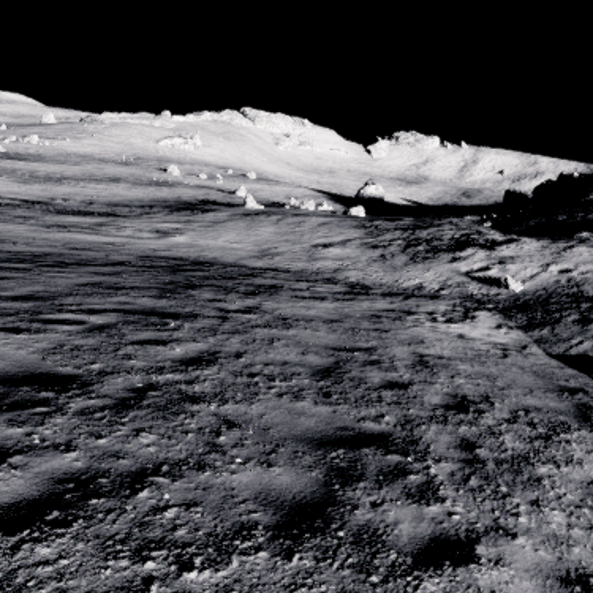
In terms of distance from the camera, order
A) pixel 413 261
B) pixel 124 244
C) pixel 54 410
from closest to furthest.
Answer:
pixel 54 410, pixel 124 244, pixel 413 261

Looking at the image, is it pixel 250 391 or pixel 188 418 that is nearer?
pixel 188 418

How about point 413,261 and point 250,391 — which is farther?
point 413,261

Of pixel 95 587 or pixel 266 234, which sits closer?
pixel 95 587

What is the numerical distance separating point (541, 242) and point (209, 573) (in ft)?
94.4

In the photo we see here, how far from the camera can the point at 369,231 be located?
29433mm

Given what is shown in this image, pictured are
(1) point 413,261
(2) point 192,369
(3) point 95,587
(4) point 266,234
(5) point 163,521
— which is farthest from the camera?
(4) point 266,234

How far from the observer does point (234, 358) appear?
332 inches

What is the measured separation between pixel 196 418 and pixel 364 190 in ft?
242

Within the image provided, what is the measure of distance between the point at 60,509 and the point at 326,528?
2.12 meters

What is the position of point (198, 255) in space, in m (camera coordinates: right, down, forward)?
(-4.17, -1.77, 21.36)

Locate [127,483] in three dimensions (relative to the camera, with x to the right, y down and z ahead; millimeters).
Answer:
(-1488, 1631, 4481)

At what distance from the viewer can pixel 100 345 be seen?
801 cm

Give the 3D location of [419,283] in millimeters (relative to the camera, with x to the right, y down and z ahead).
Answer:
(5016, -545, 20729)

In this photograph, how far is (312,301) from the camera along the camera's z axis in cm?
1462

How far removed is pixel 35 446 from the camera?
4.85 metres

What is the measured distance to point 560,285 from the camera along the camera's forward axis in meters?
20.9

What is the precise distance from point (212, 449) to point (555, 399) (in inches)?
259

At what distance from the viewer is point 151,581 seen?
3.41 metres

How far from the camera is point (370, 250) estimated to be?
25.6 m

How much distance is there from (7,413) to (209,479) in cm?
245

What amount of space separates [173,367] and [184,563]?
13.7 feet

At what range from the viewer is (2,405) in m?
5.59
